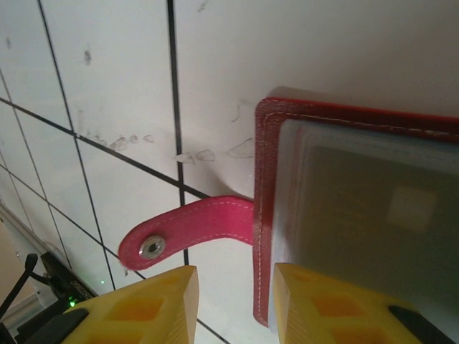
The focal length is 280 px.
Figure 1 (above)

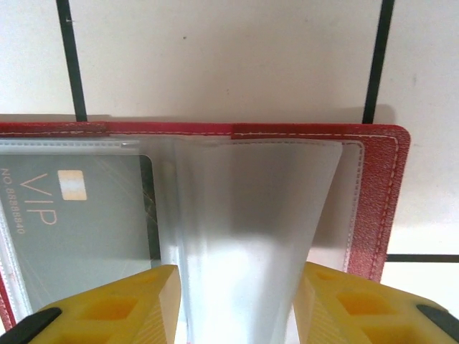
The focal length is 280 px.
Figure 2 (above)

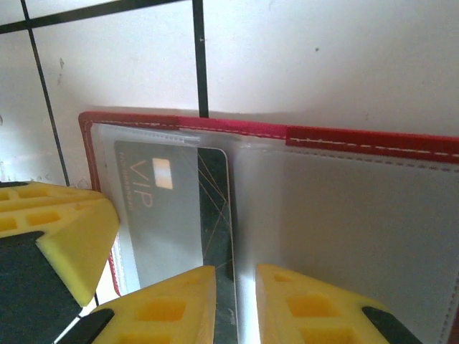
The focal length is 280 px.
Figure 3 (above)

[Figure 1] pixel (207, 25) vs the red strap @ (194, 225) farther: red strap @ (194, 225)
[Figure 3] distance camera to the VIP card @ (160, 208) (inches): 4
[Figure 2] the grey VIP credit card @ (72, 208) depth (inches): 4
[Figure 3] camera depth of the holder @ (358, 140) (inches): 3
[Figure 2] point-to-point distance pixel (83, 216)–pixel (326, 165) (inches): 4
